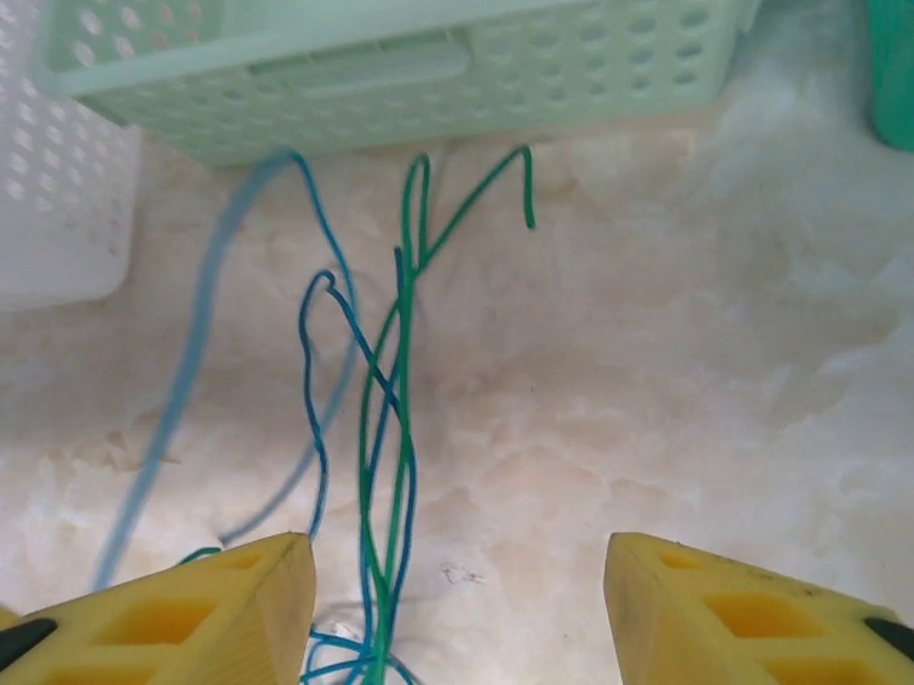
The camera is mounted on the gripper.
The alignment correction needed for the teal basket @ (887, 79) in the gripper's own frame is 13.3 centimetres to the right and 7.3 centimetres up.
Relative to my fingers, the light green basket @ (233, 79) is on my left.
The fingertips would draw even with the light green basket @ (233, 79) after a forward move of 15.4 centimetres.
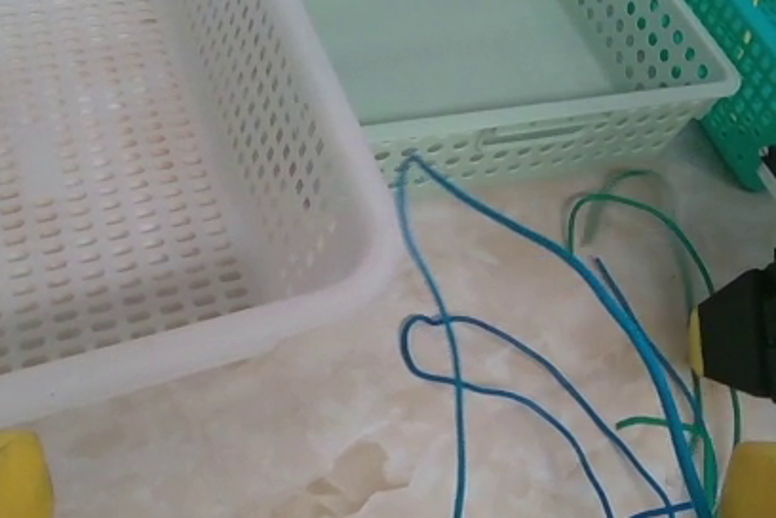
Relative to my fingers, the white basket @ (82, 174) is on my left.
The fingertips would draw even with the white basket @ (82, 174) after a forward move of 29.2 centimetres.
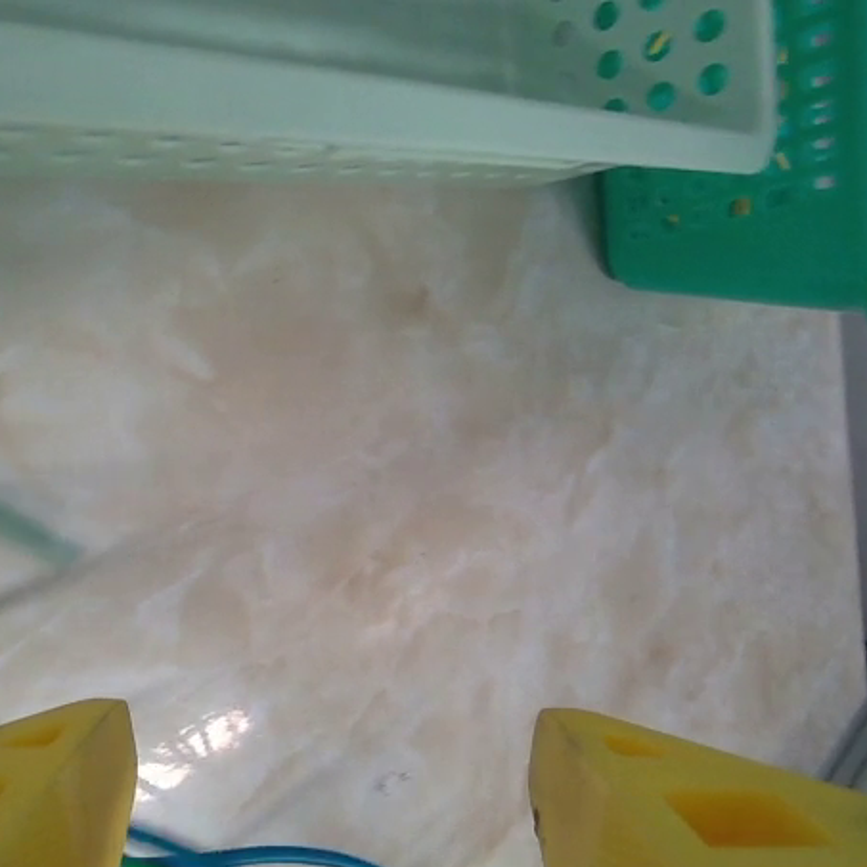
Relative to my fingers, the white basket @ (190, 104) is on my left.
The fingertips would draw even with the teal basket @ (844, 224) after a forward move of 15.6 centimetres.
